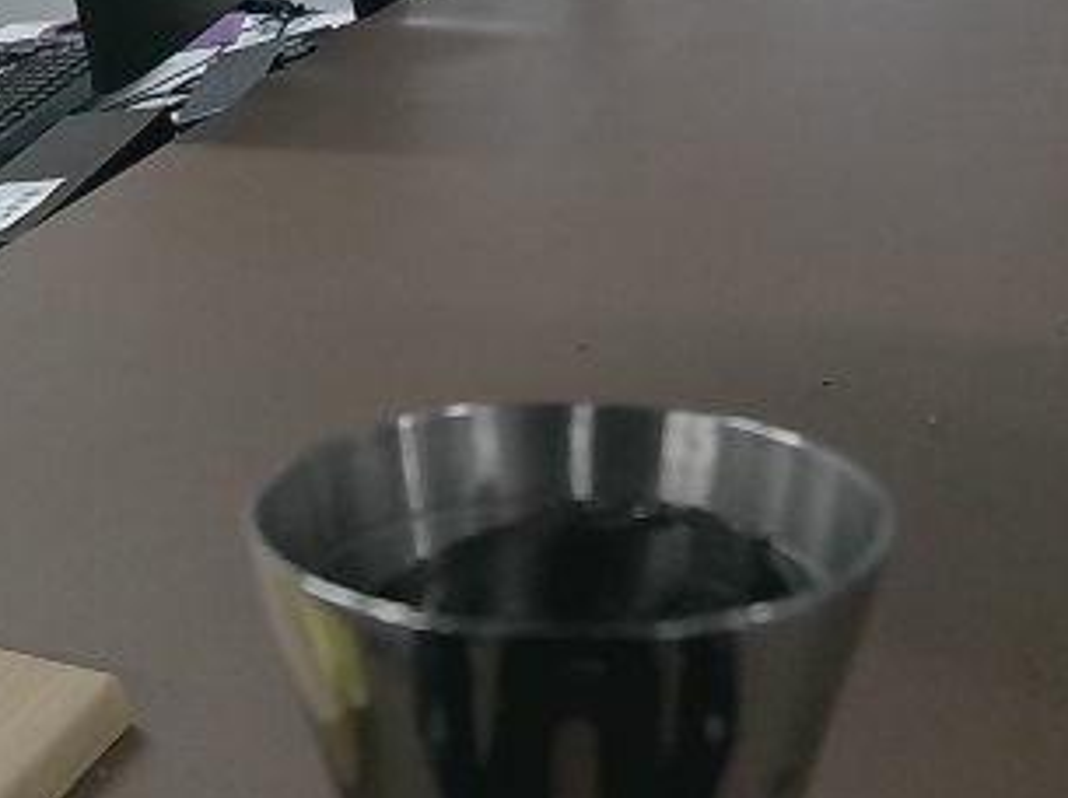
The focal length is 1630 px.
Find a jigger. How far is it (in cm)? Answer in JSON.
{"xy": [572, 670], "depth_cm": 10.0}
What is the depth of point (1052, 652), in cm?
40.8
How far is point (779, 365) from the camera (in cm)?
56.7
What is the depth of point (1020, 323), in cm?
56.6
